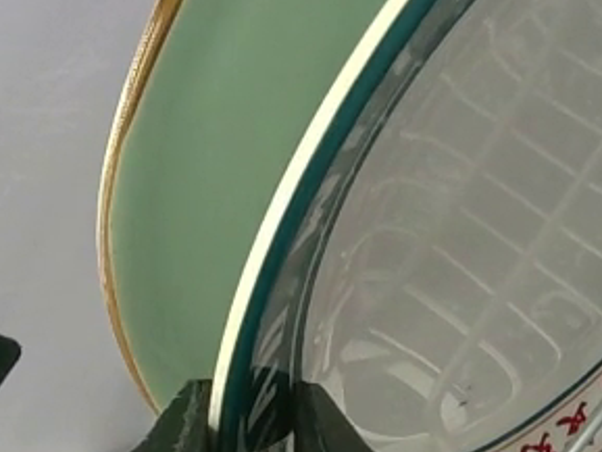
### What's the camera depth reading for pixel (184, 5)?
approx. 5.5 inches

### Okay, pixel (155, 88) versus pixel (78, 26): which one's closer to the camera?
pixel (155, 88)

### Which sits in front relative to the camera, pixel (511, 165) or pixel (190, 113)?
pixel (190, 113)

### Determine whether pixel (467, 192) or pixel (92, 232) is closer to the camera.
pixel (467, 192)

